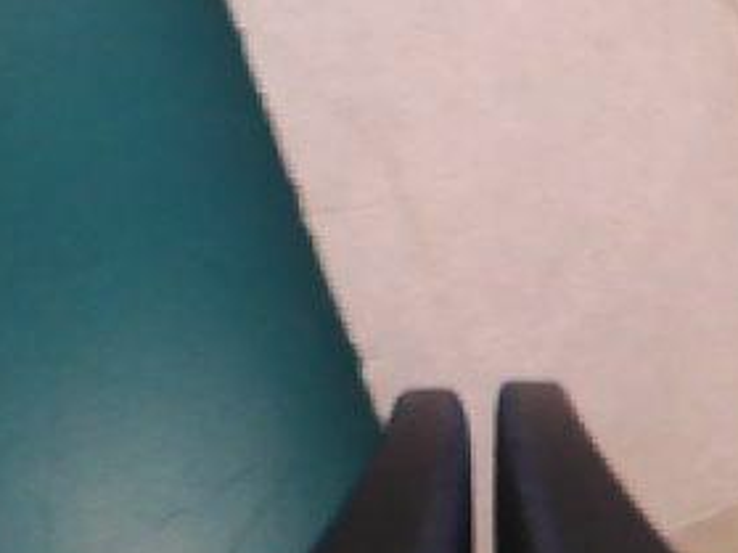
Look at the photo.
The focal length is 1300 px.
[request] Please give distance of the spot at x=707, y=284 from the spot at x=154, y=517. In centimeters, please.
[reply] approximately 12.9 centimeters
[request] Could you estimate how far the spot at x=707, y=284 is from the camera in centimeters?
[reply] approximately 27.3 centimeters
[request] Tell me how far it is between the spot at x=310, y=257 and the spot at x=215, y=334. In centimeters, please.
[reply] approximately 2.7 centimeters
